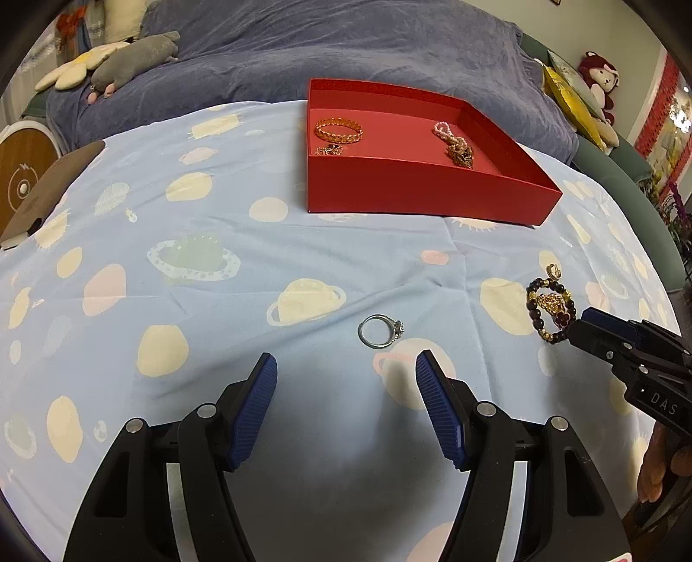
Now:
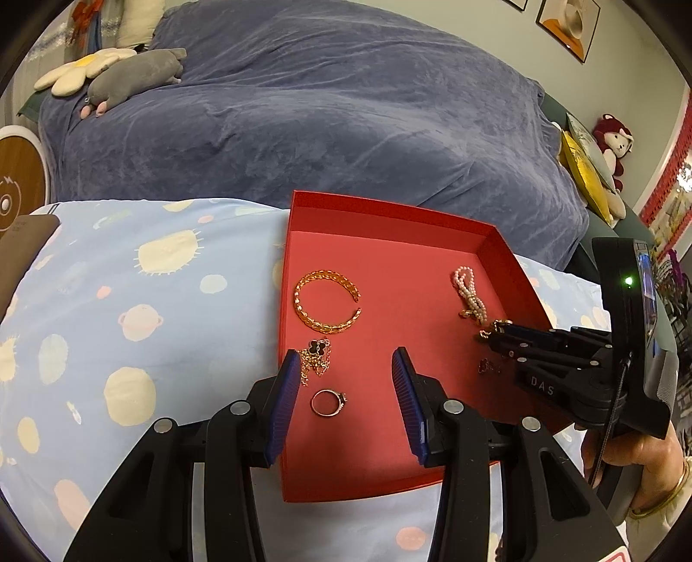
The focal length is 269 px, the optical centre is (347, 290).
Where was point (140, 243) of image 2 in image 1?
[190, 128]
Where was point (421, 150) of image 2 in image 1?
[406, 80]
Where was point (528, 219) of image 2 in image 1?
[516, 136]
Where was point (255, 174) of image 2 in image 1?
hidden
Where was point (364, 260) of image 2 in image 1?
[363, 119]
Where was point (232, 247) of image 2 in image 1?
[266, 118]
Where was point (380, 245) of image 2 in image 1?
[374, 113]
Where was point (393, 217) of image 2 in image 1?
[381, 93]
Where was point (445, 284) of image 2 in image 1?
[428, 132]
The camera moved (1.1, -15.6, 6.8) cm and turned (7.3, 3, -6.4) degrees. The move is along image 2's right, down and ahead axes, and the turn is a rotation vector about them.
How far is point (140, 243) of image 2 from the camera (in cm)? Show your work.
Same point in image 1: (190, 128)
Lens distortion: too large to triangulate
Depth: about 20.9 cm
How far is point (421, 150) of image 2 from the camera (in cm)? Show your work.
Same point in image 1: (406, 80)
Lens distortion: too large to triangulate
Depth: about 64.0 cm
